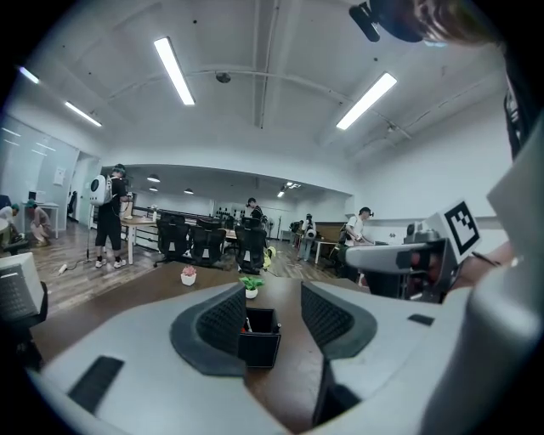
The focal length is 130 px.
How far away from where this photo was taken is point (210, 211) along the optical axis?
14.724 ft

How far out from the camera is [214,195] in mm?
4490

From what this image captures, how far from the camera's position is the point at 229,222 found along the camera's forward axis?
3.99m

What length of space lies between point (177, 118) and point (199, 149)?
4.352ft

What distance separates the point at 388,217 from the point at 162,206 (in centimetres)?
716.0

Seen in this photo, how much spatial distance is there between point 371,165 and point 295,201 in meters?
2.90

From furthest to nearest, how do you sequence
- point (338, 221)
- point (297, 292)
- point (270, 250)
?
point (338, 221)
point (270, 250)
point (297, 292)

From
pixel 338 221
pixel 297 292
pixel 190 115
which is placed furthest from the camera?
pixel 338 221

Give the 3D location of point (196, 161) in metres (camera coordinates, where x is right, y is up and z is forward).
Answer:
(-1.858, 1.332, 2.663)

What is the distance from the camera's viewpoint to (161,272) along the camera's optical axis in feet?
1.65

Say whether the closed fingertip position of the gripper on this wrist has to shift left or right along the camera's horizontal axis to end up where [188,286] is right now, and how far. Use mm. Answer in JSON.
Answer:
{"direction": "left", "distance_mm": 393}

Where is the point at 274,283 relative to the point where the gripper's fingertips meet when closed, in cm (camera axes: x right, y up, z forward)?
(-0.4, -32.0, 56.2)

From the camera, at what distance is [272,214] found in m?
4.90

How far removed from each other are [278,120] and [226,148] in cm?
140.3

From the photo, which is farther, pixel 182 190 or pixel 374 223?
pixel 182 190

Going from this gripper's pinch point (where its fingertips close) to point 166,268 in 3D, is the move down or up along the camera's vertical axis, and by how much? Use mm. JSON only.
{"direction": "down", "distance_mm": 232}

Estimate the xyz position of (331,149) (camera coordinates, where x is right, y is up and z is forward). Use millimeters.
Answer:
(1576, 1864, 3085)

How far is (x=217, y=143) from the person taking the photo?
8.946ft

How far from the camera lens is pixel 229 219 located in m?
4.00

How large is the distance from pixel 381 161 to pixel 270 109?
275.0 centimetres

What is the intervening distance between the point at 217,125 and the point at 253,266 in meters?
3.42

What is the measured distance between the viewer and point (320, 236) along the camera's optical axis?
4.65m

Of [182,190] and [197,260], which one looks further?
[182,190]

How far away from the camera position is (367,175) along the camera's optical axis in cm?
276.9

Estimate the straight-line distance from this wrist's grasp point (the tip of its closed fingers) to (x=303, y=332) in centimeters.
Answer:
39.3

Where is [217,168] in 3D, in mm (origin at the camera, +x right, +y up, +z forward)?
(-1323, 1130, 2725)
